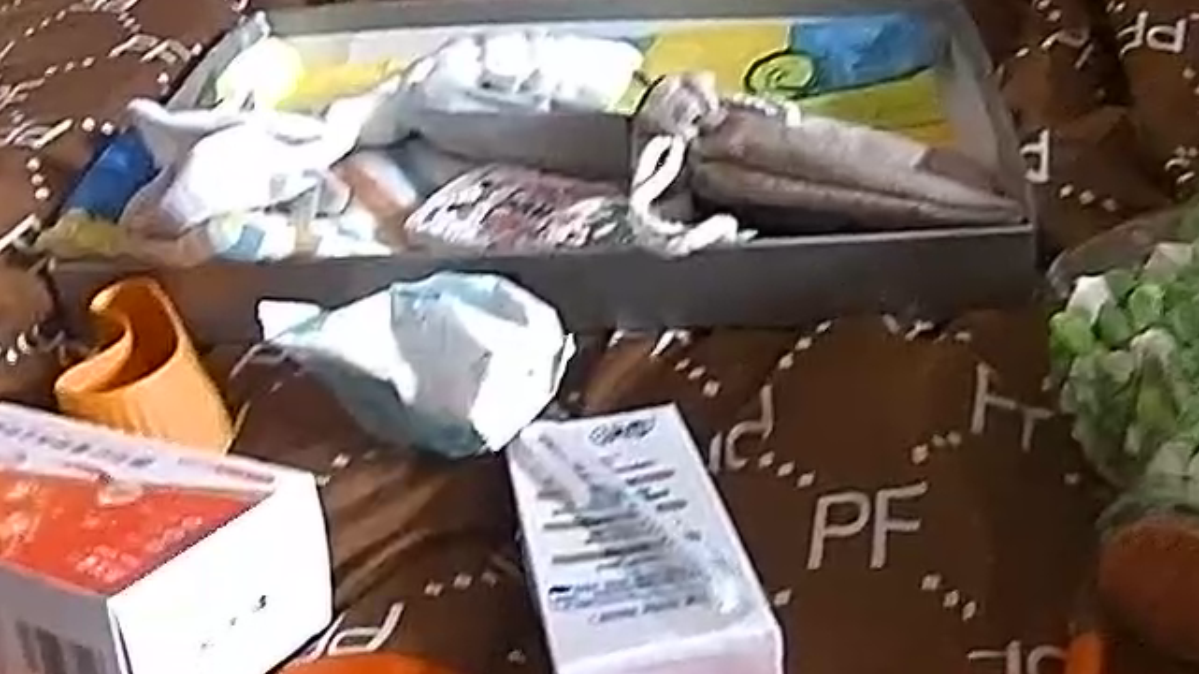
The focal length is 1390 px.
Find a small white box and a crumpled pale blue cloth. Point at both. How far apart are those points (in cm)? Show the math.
Small white box: at (650, 588), depth: about 32.8 cm
Crumpled pale blue cloth: at (444, 354), depth: about 40.1 cm
Difference in the image plane: about 8.6 cm
Depth difference = 40.1 - 32.8 = 7.3 cm
Straight-line distance = sqrt(difference in the image plane^2 + depth difference^2) = sqrt(8.6^2 + 7.3^2) = 11.3 cm
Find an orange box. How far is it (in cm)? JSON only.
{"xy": [70, 579], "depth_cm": 28.5}
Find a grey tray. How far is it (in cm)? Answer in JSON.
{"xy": [837, 261], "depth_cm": 44.3}
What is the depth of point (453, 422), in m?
0.393
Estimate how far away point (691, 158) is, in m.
0.474
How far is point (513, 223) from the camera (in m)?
0.485
